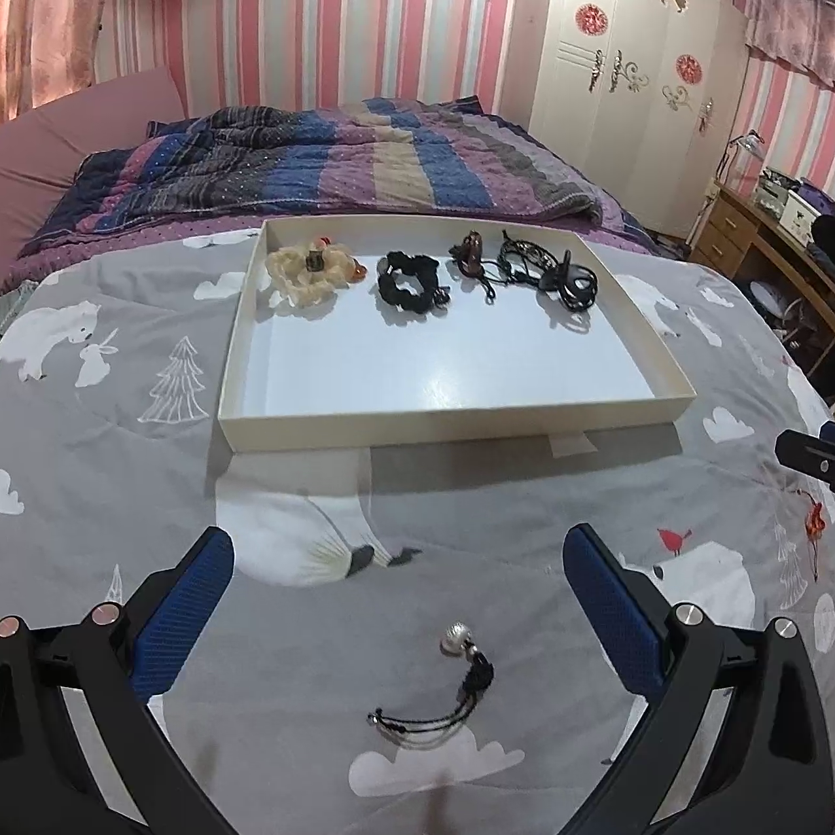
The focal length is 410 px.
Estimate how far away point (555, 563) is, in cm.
20.2
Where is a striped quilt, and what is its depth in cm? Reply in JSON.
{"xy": [379, 154], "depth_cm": 121.1}
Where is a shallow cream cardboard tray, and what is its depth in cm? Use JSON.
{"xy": [350, 370], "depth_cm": 27.4}
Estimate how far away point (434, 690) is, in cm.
15.9
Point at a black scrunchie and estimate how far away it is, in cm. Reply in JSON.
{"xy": [419, 267], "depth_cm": 33.1}
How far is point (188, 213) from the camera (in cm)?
95.7
